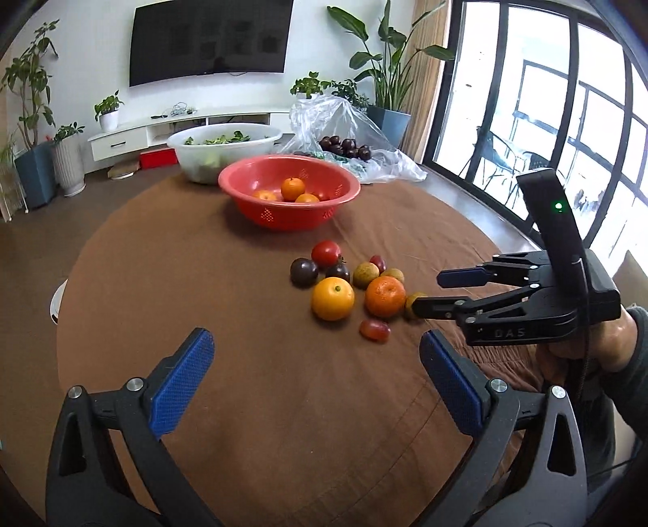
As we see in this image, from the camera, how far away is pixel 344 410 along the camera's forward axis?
0.519 feet

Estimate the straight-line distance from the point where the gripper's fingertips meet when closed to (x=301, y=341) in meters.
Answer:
0.080

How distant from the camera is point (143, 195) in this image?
1.224ft

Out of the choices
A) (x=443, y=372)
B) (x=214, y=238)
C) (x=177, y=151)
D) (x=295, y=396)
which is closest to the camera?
(x=443, y=372)

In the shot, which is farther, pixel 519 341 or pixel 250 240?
pixel 250 240

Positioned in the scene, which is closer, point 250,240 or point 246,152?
point 250,240

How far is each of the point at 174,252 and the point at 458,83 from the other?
9.720 feet

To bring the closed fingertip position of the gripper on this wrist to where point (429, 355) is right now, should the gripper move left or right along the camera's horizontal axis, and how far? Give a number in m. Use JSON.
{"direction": "right", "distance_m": 0.050}

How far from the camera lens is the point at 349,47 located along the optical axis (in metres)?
1.690

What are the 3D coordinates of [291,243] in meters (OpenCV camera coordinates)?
(-0.031, -0.020, 0.307)

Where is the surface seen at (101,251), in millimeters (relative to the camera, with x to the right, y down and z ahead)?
(-293, -12, 247)

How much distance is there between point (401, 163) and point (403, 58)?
2285 millimetres

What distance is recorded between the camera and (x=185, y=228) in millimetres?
307

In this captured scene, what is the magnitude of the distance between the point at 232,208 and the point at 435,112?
273.8cm

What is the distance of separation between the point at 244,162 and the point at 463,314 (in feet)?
1.178

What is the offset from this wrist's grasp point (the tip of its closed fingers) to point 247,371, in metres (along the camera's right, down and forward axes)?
(-0.053, 0.051, 0.043)

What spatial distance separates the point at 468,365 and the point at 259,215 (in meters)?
0.270

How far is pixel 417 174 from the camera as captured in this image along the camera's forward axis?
0.401 metres

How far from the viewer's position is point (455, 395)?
70 mm

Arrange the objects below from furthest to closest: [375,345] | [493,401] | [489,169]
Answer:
[489,169] > [375,345] > [493,401]

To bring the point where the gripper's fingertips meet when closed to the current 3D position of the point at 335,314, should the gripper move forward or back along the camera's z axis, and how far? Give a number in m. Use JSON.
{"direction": "forward", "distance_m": 0.076}

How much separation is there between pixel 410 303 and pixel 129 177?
2.175 m

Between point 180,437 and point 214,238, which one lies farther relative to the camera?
point 214,238

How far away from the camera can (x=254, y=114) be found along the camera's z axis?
1.659 m

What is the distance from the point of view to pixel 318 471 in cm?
12.0

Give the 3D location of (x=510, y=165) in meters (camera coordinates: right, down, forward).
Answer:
(1.825, -0.888, 1.697)

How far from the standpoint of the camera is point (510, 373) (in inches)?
7.00
